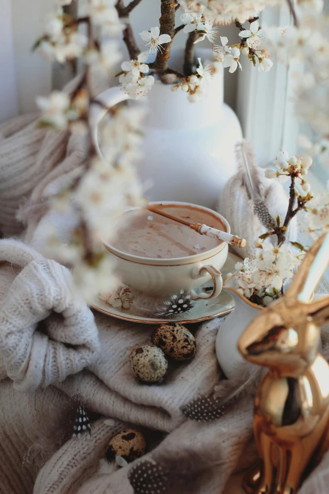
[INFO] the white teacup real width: 99 millimeters
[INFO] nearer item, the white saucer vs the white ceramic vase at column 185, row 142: the white saucer
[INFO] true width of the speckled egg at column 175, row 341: 26 millimeters
